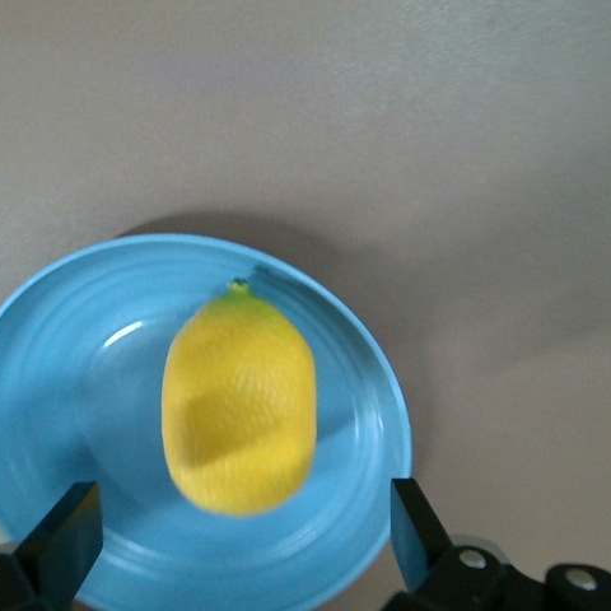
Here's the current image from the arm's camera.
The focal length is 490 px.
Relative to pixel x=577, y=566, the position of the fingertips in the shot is higher.
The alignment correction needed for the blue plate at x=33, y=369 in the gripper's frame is 4.0 inches to the left and 0.9 inches up.
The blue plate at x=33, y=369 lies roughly 4.9 inches from the fingertips.
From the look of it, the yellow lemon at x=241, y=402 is 6.9 inches from the camera.
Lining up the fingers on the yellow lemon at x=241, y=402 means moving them 0.1 inches to the left and 1.0 inches up.
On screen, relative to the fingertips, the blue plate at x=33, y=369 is higher.
